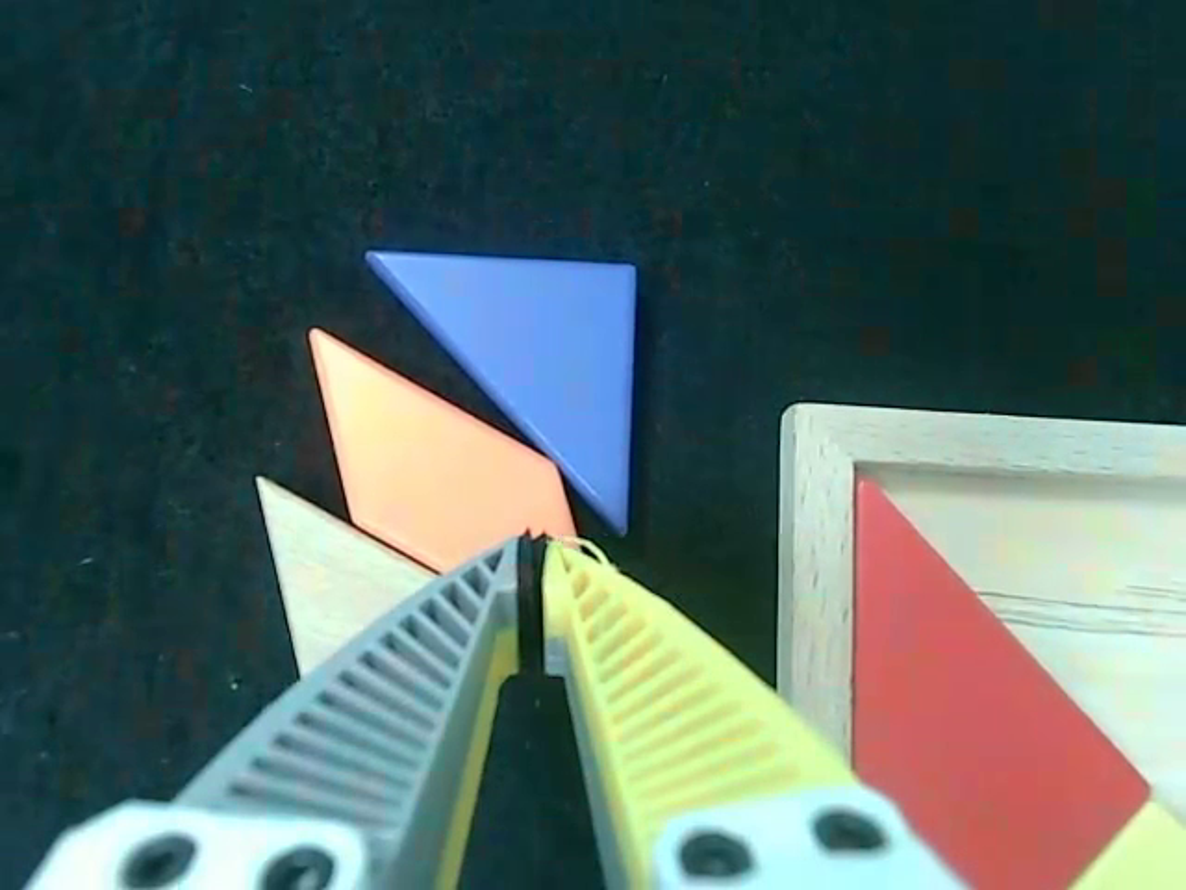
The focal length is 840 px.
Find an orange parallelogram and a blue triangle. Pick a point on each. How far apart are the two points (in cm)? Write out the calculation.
Orange parallelogram: pixel (441, 486), depth ≈ 14.1 cm
Blue triangle: pixel (542, 329), depth ≈ 14.6 cm
Offset across the image ≈ 3.2 cm
Depth offset = 14.6 − 14.1 = 0.5 cm
Total distance = √(offset across the image² + depth offset²) = √(3.2² + 0.5²) = 3.2 cm
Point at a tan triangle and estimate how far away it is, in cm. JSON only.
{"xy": [340, 579], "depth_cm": 14.0}
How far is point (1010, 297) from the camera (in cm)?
16.0
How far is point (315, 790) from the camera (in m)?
0.08
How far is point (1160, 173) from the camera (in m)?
0.17
